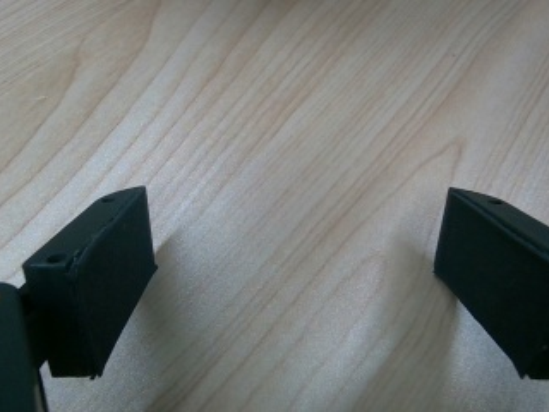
distance from camera to the spot at <542, 172>? In mm, please. 119 millimetres
how far away is the spot at <273, 227> from the camera in this shot
In mm, please. 108 millimetres
Find the distance between the spot at <380, 277> and the camera. In mm, please. 103 millimetres
What's the as-the-crow-flies distance from the spot at <542, 172> to the spot at <153, 91>? In mm, please. 131 millimetres
distance from camera to the spot at <153, 91>? In mm, please. 129 millimetres
